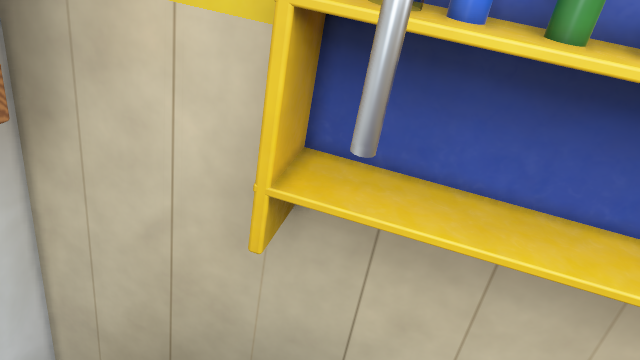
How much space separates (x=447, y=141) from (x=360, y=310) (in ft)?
1.878

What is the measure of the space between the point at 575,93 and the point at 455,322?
667mm

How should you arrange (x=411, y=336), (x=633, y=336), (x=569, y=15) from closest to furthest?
(x=569, y=15) → (x=633, y=336) → (x=411, y=336)

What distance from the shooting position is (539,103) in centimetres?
96.5

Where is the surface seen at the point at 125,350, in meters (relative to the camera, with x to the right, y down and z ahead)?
(-0.724, 0.635, 1.746)

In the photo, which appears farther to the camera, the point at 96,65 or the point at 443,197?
the point at 96,65

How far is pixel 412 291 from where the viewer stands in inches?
49.89

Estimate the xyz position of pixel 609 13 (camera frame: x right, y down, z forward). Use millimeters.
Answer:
(534, -307, 865)

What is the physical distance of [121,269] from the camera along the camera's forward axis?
5.110ft

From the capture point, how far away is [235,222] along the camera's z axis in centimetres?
133.5

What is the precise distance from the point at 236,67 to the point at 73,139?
0.594 m

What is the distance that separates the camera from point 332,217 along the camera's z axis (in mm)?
1236

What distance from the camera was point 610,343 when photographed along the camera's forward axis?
1.168m

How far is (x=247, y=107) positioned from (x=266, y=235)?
1.096 ft

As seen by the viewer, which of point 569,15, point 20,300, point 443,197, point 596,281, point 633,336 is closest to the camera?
point 569,15

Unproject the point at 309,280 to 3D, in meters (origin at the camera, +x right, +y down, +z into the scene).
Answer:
(-0.030, 0.290, 1.352)

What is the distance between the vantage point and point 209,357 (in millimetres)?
1627

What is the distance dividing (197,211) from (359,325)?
577 mm

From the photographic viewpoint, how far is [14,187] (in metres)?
1.461

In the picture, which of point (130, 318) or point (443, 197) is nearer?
point (443, 197)

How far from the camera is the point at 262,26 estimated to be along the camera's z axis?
3.500 feet

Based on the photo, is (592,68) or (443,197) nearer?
(592,68)

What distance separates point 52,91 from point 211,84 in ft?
1.652
